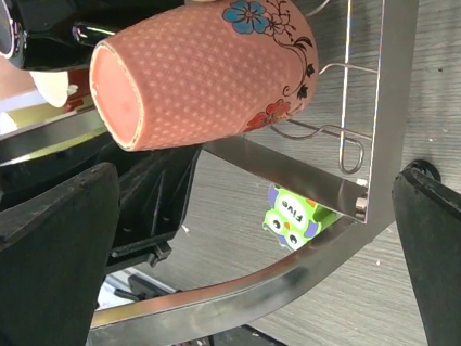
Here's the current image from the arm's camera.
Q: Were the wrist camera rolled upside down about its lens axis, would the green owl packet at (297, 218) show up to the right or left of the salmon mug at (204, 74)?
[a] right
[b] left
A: [b] left
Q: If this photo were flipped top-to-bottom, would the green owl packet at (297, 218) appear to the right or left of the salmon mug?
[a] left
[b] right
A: [b] right
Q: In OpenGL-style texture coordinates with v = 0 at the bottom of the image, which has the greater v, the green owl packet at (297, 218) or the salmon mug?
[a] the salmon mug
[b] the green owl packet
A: [a] the salmon mug
